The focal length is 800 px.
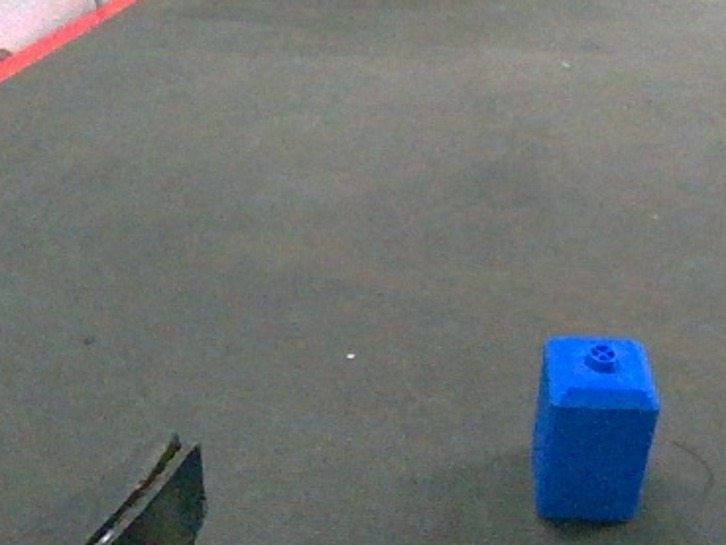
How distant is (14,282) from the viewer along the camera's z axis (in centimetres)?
54.0

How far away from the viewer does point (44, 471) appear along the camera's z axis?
0.392 m

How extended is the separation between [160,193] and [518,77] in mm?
456

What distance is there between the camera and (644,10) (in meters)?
1.215

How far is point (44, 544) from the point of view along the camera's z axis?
0.083m

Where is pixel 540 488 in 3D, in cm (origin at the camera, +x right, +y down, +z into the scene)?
(7.8, 9.6, 34.5)

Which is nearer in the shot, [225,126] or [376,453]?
[376,453]

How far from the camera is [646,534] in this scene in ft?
1.110

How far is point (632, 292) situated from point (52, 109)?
1.975ft

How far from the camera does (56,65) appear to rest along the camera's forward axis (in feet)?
3.112

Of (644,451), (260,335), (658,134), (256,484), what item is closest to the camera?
(644,451)

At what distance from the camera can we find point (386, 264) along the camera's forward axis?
0.548 metres

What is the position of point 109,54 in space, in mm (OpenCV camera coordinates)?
(-300, -261, 989)

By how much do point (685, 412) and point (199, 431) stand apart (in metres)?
0.252

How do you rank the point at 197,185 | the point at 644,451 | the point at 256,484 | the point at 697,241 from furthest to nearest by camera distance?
the point at 197,185 > the point at 697,241 > the point at 256,484 > the point at 644,451

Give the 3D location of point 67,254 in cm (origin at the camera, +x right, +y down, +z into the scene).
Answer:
(-19.9, -1.2, 57.0)

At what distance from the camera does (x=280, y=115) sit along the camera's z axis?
804mm

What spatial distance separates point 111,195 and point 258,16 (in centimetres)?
58.5

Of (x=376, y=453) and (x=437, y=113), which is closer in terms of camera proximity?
(x=376, y=453)

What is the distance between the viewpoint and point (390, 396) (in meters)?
0.427

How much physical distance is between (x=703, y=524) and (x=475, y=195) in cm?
35.1

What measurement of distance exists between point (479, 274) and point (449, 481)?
0.190 metres

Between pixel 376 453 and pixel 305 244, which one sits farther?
pixel 305 244
